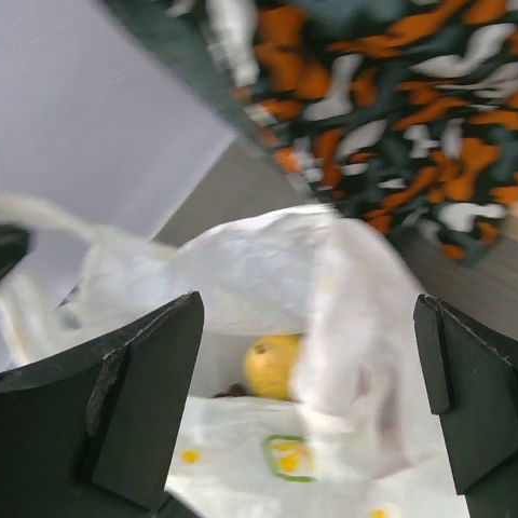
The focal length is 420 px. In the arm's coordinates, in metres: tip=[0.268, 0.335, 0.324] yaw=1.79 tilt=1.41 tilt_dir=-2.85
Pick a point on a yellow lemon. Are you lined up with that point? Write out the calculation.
Yellow lemon: at (270, 358)
Where the gripper would land, going straight down: (415, 397)
Error right in the picture ~ -0.150 m
Error up in the picture ~ 0.060 m
Picture right, in the arm's axes = (cos(yaw), sin(yaw)) = (cos(1.79), sin(1.79)) = (-0.217, 0.976)
Picture up, in the arm's axes = (-sin(yaw), cos(yaw)) = (-0.976, -0.217)
Move = error right * picture right + error up * picture up = -0.150 * (-0.217, 0.976) + 0.060 * (-0.976, -0.217) = (-0.026, -0.159) m
New position = tip + move = (0.268, 0.335) + (-0.026, -0.159) = (0.242, 0.176) m
Distance to move = sqrt((-0.026)**2 + (-0.159)**2) = 0.161 m
Lined up (within 0.02 m)? 0.161 >= 0.02, so no
